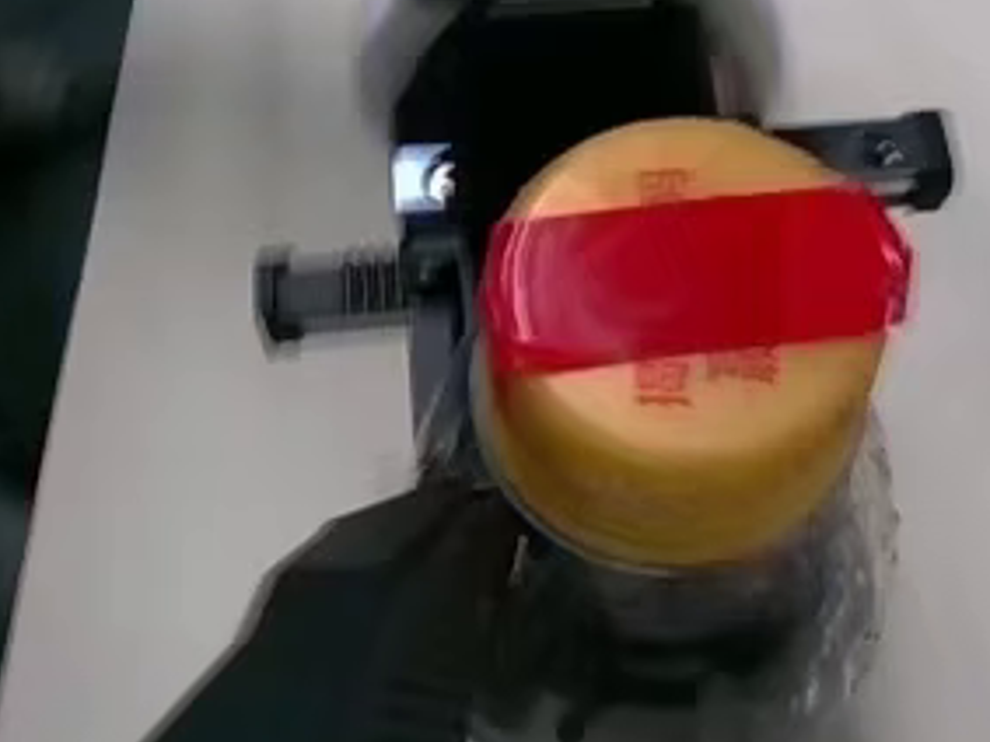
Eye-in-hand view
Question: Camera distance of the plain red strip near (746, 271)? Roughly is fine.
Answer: Approximately 4in.

